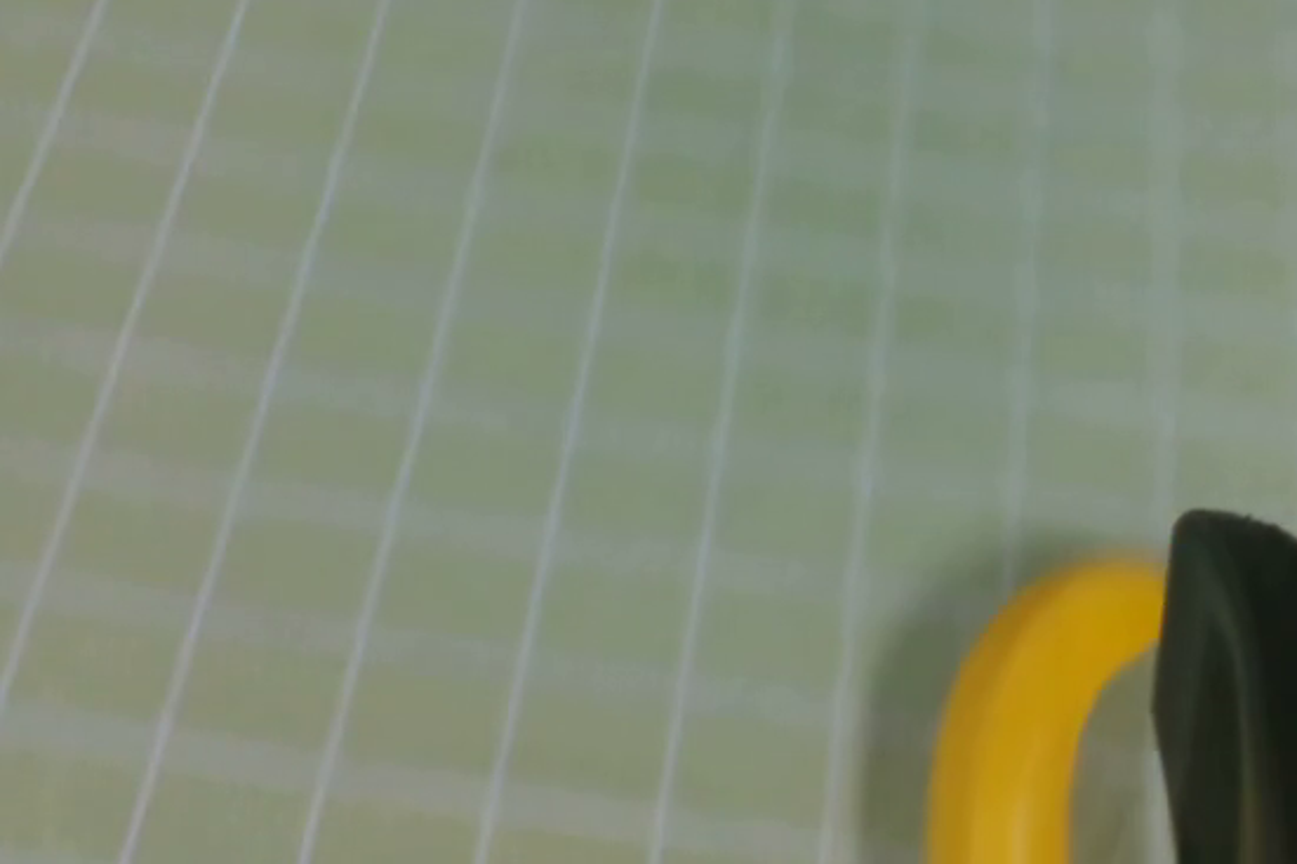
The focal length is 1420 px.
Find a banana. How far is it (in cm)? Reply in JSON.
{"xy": [1013, 726], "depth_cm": 38.8}
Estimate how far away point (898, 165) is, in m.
0.513
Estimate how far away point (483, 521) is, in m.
0.449
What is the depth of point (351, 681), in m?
0.427
